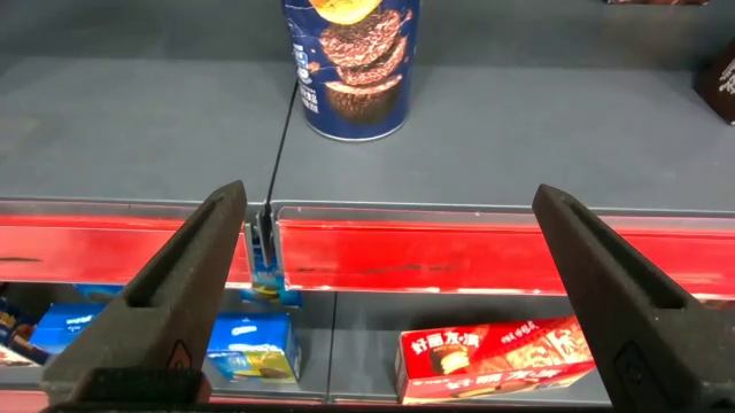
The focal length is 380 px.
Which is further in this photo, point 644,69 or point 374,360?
point 374,360

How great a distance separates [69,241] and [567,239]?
23.4 cm

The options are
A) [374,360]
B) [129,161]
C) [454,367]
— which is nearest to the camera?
[129,161]

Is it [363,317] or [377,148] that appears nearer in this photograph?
[377,148]

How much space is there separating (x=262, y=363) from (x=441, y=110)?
0.383 m

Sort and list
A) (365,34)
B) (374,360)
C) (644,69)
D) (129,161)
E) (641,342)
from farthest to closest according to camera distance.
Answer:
(374,360) → (644,69) → (129,161) → (365,34) → (641,342)

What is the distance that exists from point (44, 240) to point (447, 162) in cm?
22.1

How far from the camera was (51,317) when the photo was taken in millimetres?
466

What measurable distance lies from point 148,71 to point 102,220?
133mm

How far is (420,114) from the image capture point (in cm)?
23.8

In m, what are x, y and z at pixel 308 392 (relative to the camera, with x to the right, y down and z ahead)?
(-0.080, 0.260, 0.521)

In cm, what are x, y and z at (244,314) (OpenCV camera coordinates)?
(-14.9, 13.3, 46.0)

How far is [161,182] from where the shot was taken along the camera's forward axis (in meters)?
0.204

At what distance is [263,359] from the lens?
0.457 metres

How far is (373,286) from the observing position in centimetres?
20.2

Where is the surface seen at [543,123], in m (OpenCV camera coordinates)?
(0.110, -0.052, 0.231)

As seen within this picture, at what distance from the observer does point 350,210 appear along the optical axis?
7.40 inches

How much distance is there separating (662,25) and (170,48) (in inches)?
15.65

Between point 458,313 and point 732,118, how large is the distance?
0.421 meters

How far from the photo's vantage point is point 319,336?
568 mm

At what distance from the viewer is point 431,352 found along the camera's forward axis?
0.444m

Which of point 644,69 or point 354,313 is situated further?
point 354,313

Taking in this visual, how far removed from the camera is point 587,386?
0.516 metres
